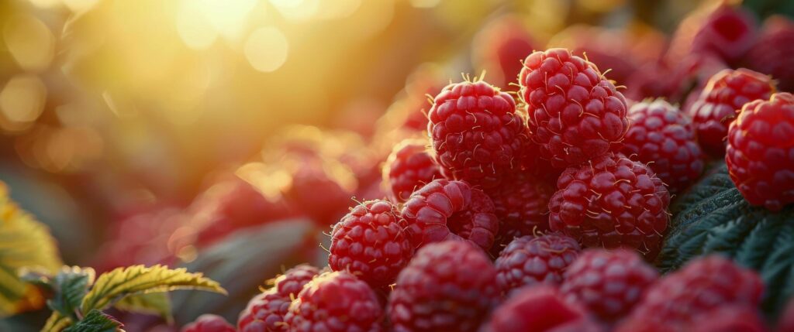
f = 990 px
Is the raspberry located at (610, 204) small enough across to fit a 4 centimetres opening? Return a boolean.
Answer:
True
